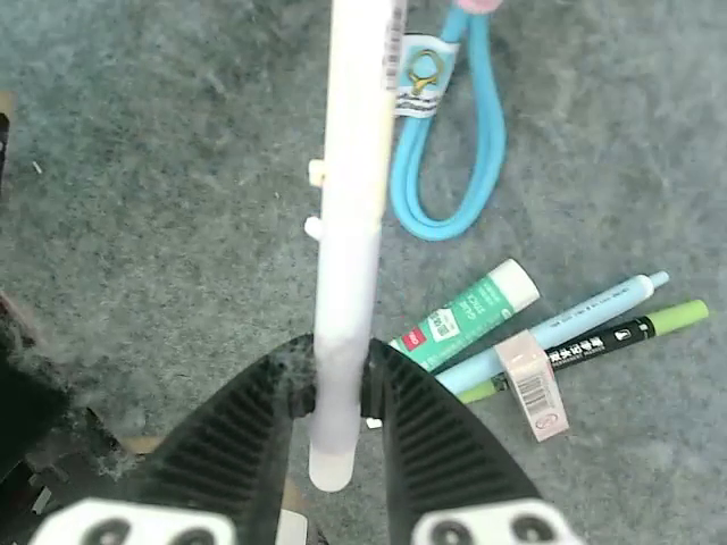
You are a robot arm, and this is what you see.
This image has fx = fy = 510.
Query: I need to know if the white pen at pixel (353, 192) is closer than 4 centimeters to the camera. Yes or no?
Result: No.
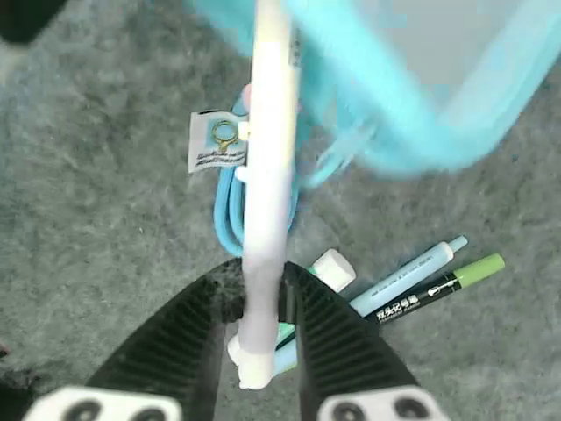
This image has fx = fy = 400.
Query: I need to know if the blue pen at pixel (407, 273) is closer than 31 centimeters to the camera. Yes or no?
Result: Yes.
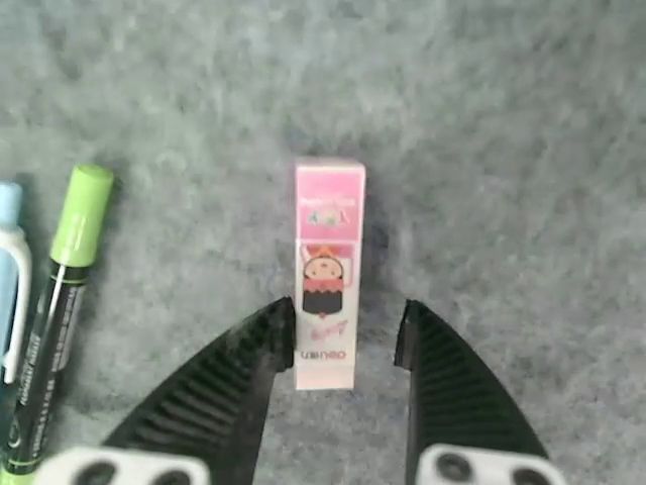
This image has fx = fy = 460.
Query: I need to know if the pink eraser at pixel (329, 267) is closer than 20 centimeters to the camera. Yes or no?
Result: Yes.
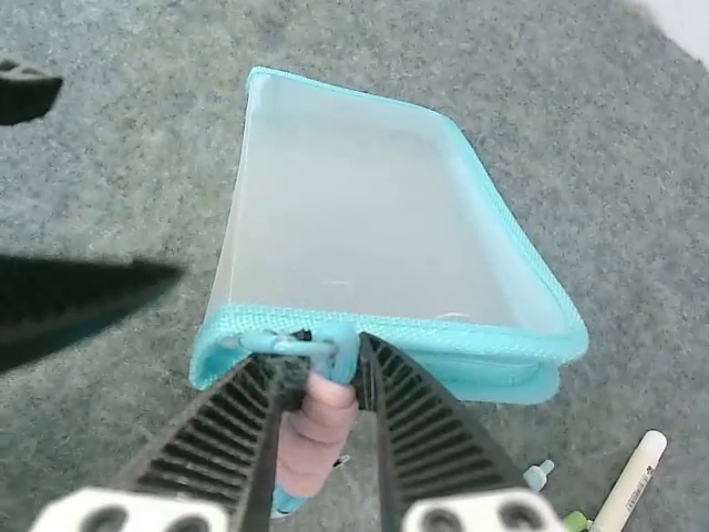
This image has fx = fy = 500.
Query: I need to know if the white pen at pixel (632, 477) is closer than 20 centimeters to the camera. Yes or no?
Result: No.
